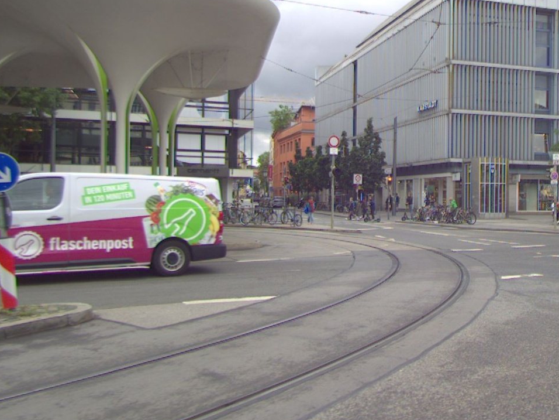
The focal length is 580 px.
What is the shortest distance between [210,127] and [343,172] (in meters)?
18.3

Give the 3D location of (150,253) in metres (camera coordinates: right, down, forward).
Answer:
(-2.32, 0.76, 11.38)

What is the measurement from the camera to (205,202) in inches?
463

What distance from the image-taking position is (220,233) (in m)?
11.8

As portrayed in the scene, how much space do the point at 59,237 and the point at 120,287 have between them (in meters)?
1.84

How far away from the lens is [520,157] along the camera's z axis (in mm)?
47005

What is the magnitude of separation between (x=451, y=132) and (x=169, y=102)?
29430mm

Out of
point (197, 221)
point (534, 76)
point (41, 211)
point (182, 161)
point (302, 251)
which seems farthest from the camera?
point (534, 76)

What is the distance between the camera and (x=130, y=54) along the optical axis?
17.7m

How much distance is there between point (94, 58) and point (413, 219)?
22.7 m

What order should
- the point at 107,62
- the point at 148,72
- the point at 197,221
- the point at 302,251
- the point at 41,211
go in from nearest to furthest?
the point at 41,211
the point at 197,221
the point at 302,251
the point at 107,62
the point at 148,72

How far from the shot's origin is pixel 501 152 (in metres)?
47.4

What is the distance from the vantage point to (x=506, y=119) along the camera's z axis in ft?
154

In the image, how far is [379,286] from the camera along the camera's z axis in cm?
920

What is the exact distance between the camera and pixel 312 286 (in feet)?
30.0

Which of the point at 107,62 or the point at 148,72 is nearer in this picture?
the point at 107,62

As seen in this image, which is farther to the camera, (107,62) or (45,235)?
(107,62)

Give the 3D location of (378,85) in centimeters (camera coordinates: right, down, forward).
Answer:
(1075, -1308, 6192)

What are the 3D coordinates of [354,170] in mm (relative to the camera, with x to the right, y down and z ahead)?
(6499, -3279, 49837)

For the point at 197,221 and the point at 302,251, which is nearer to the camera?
the point at 197,221

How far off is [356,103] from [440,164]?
72.0ft

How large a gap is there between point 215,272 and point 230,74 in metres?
15.0

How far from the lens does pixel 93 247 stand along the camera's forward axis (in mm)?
10958
